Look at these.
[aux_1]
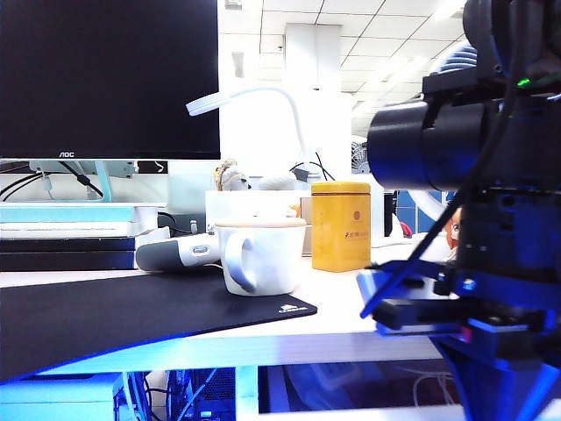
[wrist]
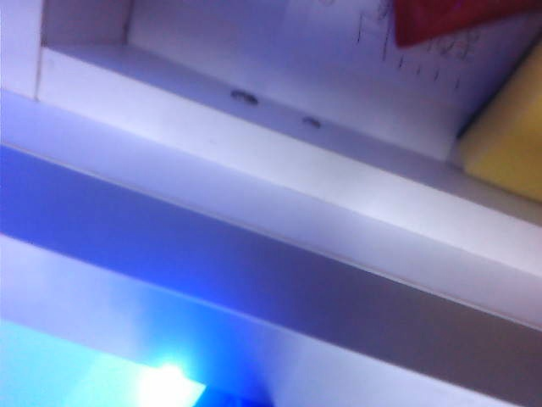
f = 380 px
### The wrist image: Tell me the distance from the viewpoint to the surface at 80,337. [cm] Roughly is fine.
8 cm

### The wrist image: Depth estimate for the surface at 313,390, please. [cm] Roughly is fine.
8 cm

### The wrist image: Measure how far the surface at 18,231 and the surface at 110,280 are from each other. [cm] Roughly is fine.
2 cm

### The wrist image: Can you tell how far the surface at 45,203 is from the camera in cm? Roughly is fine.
8 cm

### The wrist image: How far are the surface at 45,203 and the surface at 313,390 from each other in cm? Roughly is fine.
7 cm

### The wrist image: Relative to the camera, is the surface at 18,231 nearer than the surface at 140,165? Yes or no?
Yes

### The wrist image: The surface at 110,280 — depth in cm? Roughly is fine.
7 cm

